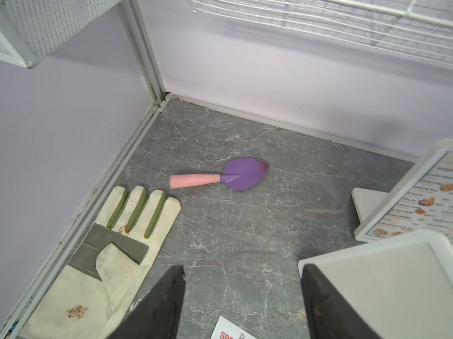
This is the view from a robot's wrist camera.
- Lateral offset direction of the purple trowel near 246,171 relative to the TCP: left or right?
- Right.
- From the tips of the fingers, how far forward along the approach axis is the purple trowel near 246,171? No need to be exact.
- 318 mm.
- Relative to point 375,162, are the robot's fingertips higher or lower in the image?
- Lower.
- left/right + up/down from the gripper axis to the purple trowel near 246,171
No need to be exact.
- Right: 18 mm / down: 112 mm.
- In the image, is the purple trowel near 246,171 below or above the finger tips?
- Above.
